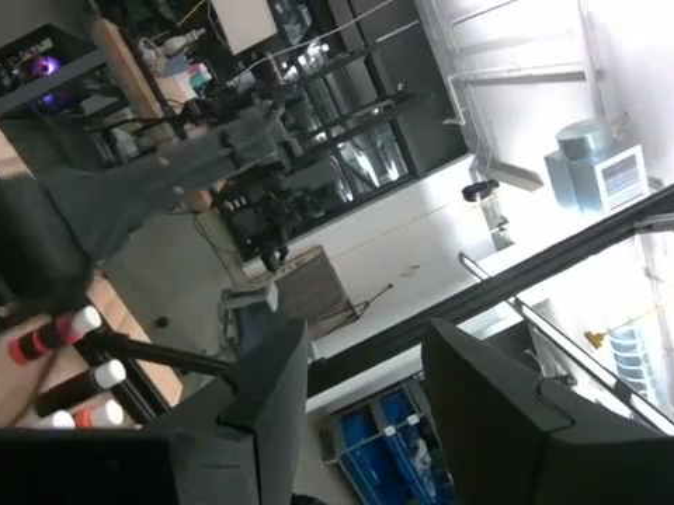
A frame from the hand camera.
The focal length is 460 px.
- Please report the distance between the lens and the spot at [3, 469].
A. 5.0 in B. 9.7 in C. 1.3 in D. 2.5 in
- C
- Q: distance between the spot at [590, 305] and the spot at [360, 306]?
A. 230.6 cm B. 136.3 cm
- A
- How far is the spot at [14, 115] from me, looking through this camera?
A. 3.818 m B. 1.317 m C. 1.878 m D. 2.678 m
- C
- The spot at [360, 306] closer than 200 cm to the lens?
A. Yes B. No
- B
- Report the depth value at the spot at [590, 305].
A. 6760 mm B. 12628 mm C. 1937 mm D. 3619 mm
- D
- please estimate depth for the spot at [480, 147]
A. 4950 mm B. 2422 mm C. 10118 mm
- A
